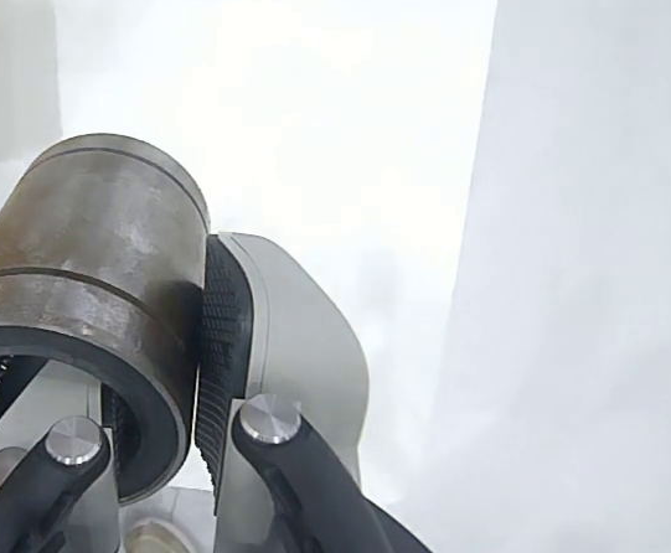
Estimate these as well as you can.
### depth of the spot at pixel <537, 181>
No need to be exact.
99 centimetres or so.

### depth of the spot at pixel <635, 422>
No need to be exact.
106 centimetres or so.

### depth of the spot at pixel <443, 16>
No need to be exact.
34 centimetres or so.

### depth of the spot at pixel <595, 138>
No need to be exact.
101 centimetres or so.

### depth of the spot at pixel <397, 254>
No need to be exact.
35 centimetres or so.

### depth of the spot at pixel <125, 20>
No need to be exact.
31 centimetres or so.

